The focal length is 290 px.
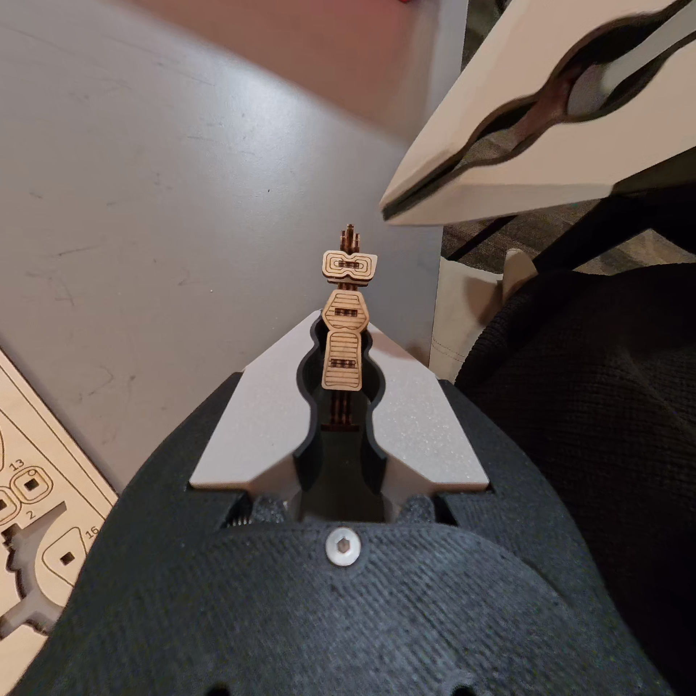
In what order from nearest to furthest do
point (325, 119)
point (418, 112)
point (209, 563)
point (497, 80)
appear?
point (209, 563)
point (497, 80)
point (325, 119)
point (418, 112)

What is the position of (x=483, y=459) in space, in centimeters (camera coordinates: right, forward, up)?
(3.2, 6.9, -2.7)

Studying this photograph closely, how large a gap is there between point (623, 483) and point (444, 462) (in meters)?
0.14

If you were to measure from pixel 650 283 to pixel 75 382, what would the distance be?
0.34 m

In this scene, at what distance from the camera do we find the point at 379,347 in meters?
0.11

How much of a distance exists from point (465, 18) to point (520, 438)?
0.36m

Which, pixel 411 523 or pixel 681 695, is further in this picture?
pixel 681 695

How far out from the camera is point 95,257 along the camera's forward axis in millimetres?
128

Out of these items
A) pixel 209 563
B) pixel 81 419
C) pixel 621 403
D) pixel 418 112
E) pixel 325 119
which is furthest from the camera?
pixel 418 112

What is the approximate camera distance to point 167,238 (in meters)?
0.14

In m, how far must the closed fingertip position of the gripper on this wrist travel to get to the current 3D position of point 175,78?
0.16

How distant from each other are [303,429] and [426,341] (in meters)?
0.12

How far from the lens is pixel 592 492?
152 millimetres

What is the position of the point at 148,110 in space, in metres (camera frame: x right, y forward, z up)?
(-0.102, 0.149, 0.122)

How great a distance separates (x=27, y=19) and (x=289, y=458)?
9.44 inches

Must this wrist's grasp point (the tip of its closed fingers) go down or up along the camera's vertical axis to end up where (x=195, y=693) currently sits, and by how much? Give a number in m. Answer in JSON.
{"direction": "down", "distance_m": 0.058}

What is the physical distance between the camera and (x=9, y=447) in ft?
0.34

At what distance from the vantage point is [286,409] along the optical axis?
0.271ft

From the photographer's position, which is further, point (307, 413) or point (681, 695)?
point (681, 695)

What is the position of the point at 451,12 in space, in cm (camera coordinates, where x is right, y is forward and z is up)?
(9.1, 25.7, 29.5)

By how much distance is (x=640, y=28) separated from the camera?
78mm

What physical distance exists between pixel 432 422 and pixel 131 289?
0.449ft

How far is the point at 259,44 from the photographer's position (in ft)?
0.59

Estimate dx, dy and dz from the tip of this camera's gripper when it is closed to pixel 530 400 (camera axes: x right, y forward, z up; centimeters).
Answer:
(12.1, 4.1, -4.9)

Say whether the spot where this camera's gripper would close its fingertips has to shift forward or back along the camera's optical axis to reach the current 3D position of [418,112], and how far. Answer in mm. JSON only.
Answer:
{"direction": "forward", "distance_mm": 63}

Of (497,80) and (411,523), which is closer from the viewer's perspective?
(411,523)

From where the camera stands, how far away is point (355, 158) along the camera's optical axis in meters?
0.19
